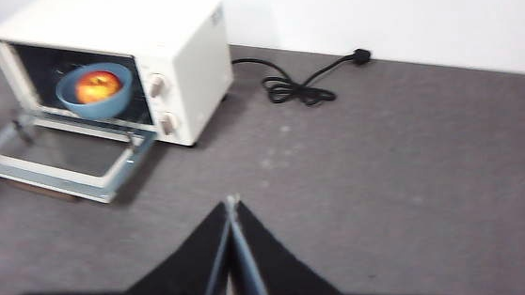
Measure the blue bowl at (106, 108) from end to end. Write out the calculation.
True size ≈ 12.6 cm
Edge pixels: (55, 91), (131, 91)
Size in pixels = 131 - 55 = 76 px
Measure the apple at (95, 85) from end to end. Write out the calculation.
True size ≈ 7.5 cm
Edge pixels: (76, 92), (118, 78)
Size in pixels = sqrt((118 - 76)^2 + (92 - 78)^2) = 44 px
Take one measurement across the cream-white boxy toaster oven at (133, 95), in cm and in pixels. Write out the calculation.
True size ≈ 38.3 cm
Edge pixels: (6, 77), (215, 108)
Size in pixels = sqrt((215 - 6)^2 + (108 - 77)^2) = 211 px
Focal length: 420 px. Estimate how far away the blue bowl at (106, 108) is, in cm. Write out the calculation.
Depth = focal length * true size / size in pixels = 420 * 12.6 / 76 = 69.6 cm
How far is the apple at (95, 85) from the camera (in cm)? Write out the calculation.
Depth = focal length * true size / size in pixels = 420 * 7.5 / 44 = 71.6 cm
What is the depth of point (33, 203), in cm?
68.7
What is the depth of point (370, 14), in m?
0.853
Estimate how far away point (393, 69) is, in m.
0.885
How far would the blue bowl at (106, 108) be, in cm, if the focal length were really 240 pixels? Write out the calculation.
Depth = focal length * true size / size in pixels = 240 * 12.6 / 76 = 39.8 cm
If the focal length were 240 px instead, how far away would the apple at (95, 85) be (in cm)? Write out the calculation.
Depth = focal length * true size / size in pixels = 240 * 7.5 / 44 = 40.9 cm
